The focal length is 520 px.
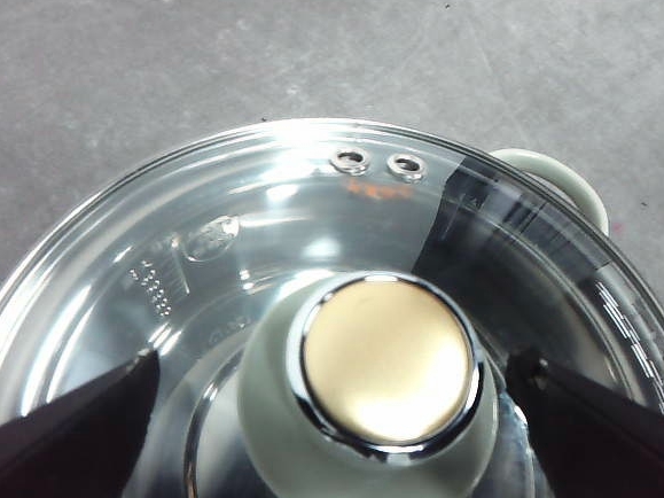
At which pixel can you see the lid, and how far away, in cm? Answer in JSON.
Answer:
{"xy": [248, 248], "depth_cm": 22.9}

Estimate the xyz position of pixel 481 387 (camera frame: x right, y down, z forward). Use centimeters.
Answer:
(3.6, 3.4, 12.6)

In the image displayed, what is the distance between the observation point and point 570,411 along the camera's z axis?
0.104 metres

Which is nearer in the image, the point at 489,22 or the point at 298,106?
the point at 298,106

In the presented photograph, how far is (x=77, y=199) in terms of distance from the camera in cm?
35.7

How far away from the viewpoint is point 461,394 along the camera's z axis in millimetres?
122

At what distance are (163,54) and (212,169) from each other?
257mm

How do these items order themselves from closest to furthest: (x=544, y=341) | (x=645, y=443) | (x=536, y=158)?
(x=645, y=443) → (x=544, y=341) → (x=536, y=158)

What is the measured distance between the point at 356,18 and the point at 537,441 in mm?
429

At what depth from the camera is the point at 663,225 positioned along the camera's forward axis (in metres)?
0.390

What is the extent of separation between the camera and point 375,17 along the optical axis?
471 millimetres

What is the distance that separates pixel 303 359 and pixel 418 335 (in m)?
0.029

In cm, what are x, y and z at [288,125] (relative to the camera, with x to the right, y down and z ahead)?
(-1.8, -5.2, 22.1)

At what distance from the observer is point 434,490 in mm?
128

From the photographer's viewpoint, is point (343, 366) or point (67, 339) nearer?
point (343, 366)

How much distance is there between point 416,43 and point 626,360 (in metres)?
0.346

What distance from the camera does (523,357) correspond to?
12.6 centimetres

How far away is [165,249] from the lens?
21.1 centimetres
